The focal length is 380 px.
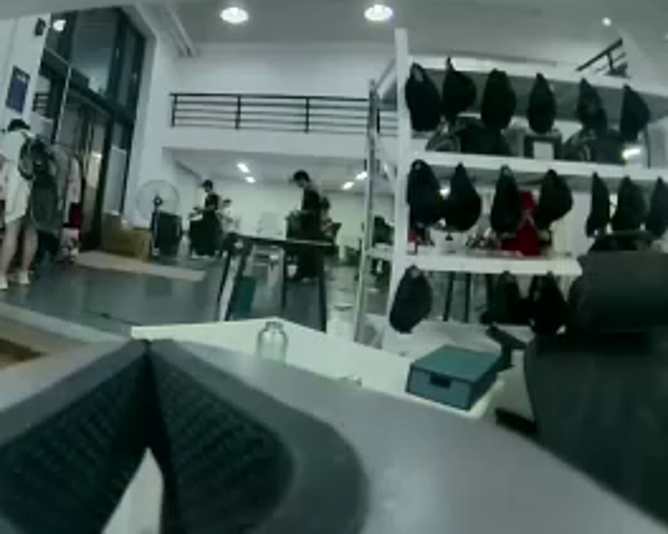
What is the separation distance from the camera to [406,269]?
5.452 ft

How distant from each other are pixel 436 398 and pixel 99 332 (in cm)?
203.9

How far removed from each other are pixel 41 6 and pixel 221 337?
9.100ft

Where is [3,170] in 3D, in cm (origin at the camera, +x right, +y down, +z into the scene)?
(-278.3, -69.0, 236.5)

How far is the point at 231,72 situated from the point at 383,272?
4.10m

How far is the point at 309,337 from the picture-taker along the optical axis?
1.29m

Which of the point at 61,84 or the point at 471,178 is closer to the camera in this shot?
the point at 471,178

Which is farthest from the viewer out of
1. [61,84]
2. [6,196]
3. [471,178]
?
[61,84]

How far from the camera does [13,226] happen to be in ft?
7.72

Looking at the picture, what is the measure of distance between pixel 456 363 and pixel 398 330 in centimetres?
72.2

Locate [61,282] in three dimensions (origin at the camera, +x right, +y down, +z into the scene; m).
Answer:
(-2.384, 0.281, 2.924)

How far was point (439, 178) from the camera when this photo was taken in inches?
66.99

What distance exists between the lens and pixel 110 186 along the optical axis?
15.307ft

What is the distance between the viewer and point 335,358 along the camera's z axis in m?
1.13

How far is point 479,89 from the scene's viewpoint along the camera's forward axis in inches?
64.95

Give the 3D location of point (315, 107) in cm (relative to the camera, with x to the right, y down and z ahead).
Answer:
(-17.5, -239.0, 565.9)

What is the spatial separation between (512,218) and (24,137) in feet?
11.59

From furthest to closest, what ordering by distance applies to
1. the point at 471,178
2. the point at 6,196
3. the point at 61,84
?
the point at 61,84 > the point at 6,196 > the point at 471,178

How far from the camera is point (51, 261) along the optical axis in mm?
3306

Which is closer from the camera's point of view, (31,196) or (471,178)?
(471,178)

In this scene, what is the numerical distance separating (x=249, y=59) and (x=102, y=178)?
3008 millimetres

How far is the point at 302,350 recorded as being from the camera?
1.16 metres
